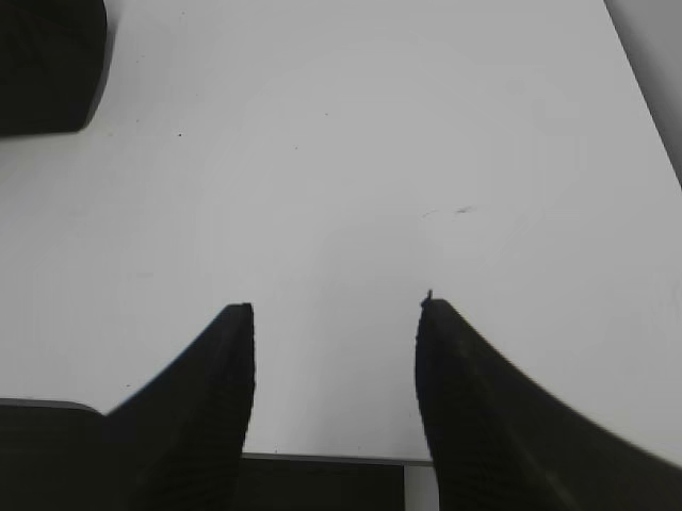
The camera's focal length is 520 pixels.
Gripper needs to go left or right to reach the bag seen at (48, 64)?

left

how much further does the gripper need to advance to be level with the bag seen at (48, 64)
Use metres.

around 0.342m

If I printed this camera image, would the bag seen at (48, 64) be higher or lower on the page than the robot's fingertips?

higher

